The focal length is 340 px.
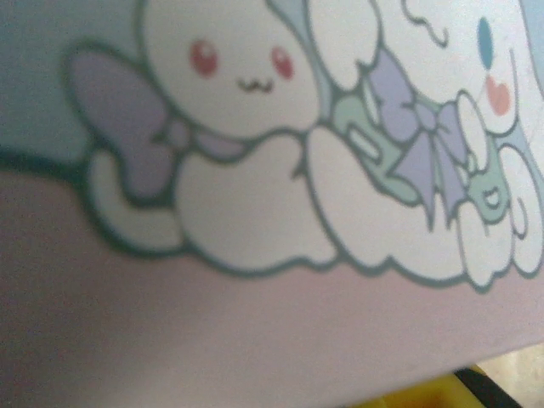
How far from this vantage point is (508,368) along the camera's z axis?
0.779 ft
